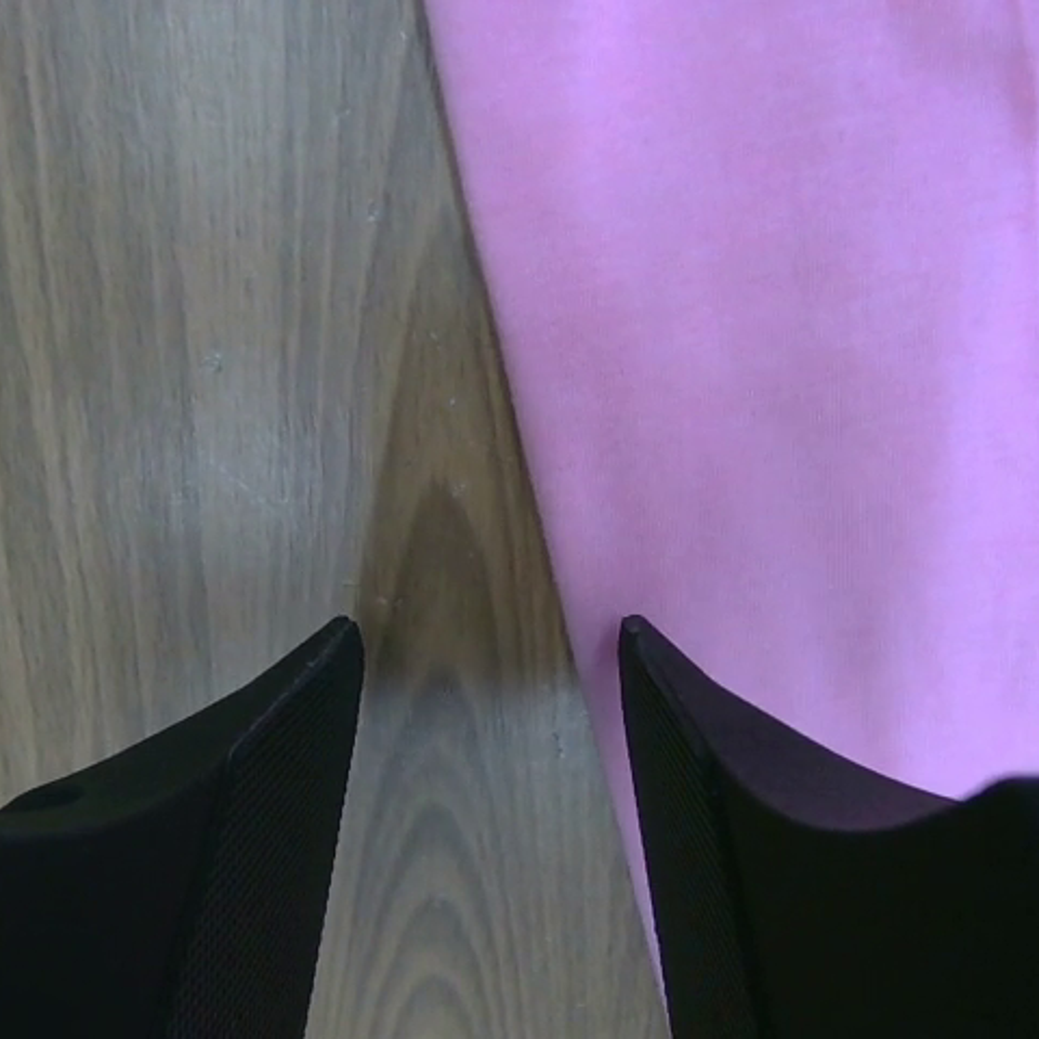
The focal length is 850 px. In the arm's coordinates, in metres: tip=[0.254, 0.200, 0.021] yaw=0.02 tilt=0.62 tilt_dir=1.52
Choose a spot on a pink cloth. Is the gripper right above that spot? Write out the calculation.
Pink cloth: at (847, 269)
Spot straight below the gripper: (483, 617)
Error right in the picture ≈ 0.061 m
Error up in the picture ≈ 0.062 m
Picture right, in the arm's axes = (cos(yaw), sin(yaw)) = (cos(0.02), sin(0.02)) = (1.000, 0.020)
Picture up, in the arm's axes = (-sin(yaw), cos(yaw)) = (-0.020, 1.000)
Move = error right * picture right + error up * picture up = 0.061 * (1.000, 0.020) + 0.062 * (-0.020, 1.000) = (0.060, 0.063) m
New position = tip + move = (0.254, 0.200) + (0.060, 0.063) = (0.314, 0.263) m
Distance to move = sqrt(0.060^2 + 0.063^2) = 0.087 m
Lined up (within 0.02 m)? 0.087 >= 0.02, so no
